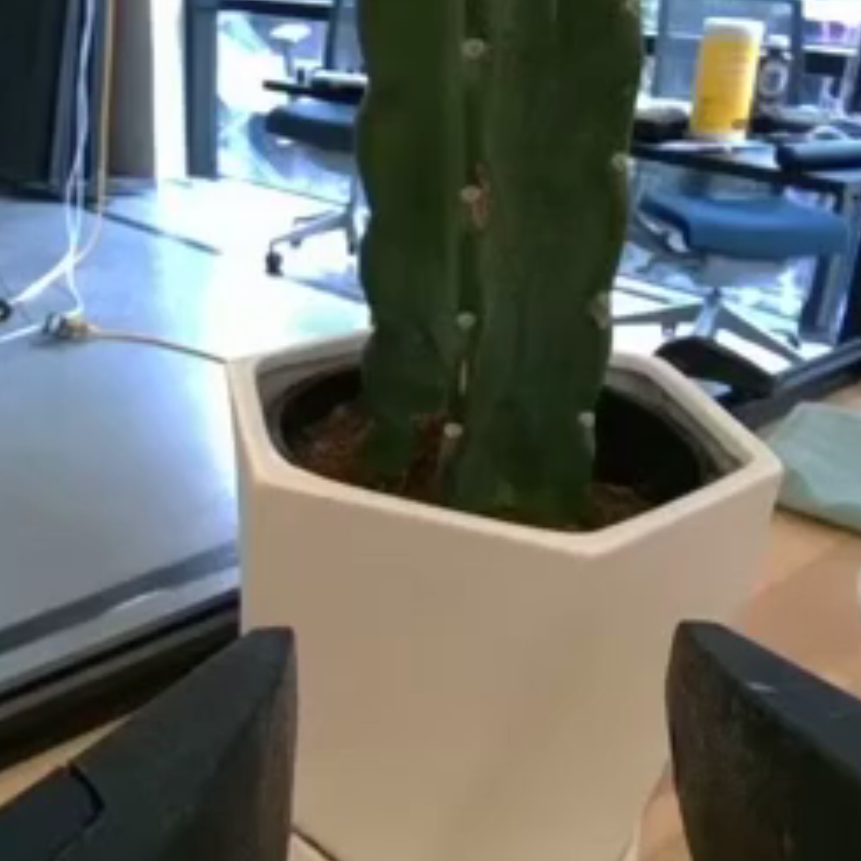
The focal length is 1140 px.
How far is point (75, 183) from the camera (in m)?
3.717
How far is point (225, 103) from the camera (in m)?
4.072
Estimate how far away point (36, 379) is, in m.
2.762
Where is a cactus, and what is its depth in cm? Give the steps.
Pixel: (502, 169)
Edge pixels: (362, 186), (624, 189)
Size in the image = √((624 − 362)² + (189 − 186)²) = 262 px
True size ≈ 5.9 cm
Distance = focal length × true size / size in the image = 1140 × 5.9 / 262 = 25.7 cm
